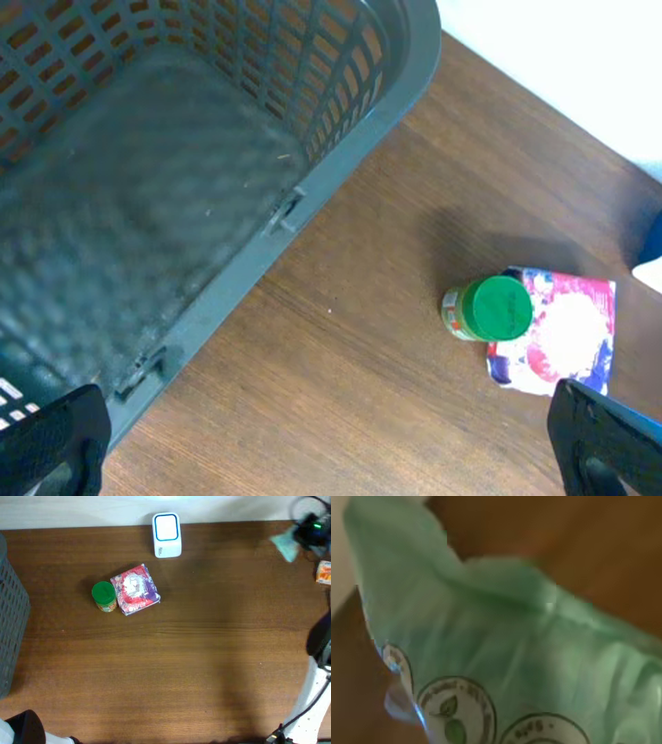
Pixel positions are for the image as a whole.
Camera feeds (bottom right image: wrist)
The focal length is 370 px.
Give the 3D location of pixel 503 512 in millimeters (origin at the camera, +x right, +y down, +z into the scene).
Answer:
(6, -81, 278)

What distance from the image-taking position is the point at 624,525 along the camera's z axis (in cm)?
23.1

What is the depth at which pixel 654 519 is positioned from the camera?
0.222 meters

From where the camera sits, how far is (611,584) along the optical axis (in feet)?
0.773

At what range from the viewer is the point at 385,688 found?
34.0 centimetres

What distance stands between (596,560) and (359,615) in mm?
232

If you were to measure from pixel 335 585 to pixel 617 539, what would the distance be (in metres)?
0.227

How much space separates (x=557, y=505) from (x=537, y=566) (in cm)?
4.4

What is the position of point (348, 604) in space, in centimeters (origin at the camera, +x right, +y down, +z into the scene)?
(-14.1, -1.5, 36.3)

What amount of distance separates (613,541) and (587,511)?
0.091 ft

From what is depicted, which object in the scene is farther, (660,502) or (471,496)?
(471,496)

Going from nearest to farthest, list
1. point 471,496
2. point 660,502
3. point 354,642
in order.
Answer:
point 660,502 → point 471,496 → point 354,642

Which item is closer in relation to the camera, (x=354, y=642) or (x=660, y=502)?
(x=660, y=502)

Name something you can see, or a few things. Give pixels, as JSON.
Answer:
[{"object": "crinkled film", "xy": [541, 707]}]

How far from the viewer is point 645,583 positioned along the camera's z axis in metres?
0.225

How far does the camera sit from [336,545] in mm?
274

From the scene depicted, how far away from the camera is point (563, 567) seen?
0.253 meters

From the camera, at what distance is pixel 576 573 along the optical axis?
9.75 inches
